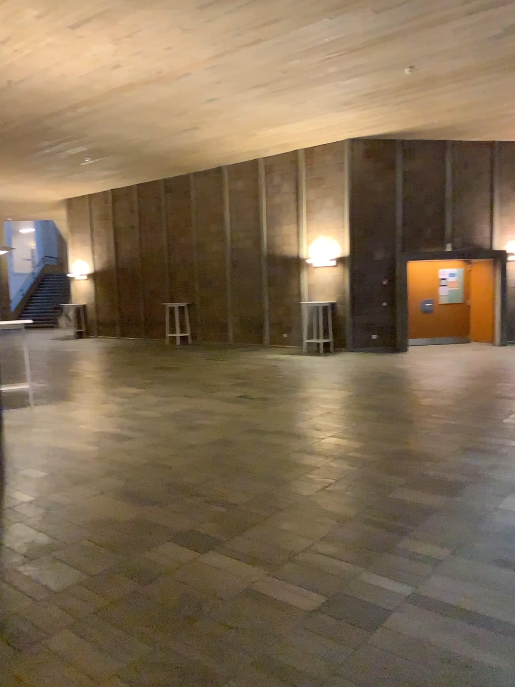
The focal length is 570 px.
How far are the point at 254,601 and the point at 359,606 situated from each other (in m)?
0.51

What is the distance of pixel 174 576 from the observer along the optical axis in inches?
121

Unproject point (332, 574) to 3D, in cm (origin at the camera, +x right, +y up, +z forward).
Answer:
(41, -128, 306)

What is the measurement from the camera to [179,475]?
4676 millimetres

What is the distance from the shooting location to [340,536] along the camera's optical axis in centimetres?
352

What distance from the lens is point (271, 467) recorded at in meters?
4.84

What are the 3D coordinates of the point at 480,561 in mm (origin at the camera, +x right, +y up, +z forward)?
(1248, -1254, 3182)

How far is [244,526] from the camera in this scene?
3699 millimetres

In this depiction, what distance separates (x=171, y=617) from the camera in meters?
2.70

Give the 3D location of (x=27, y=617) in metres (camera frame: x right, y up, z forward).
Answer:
(-1.10, -1.34, 2.73)

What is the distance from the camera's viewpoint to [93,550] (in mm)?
3402

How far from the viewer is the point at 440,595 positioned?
9.30 feet

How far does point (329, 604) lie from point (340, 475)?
1.89 metres

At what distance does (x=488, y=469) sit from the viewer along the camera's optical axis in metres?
4.68
